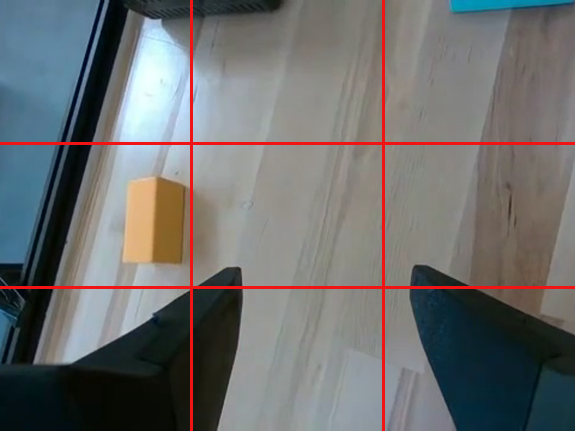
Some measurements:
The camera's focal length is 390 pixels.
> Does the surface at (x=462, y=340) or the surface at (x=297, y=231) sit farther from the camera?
surface at (x=297, y=231)
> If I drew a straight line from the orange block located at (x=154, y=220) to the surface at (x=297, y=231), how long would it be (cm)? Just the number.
10.1
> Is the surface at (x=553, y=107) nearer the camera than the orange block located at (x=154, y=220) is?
yep
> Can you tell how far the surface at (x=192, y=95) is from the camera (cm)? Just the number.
30.9
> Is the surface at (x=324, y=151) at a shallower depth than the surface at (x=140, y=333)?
nope
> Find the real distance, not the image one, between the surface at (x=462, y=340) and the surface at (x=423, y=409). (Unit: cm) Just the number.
14.7
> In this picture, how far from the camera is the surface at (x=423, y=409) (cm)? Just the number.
20.0
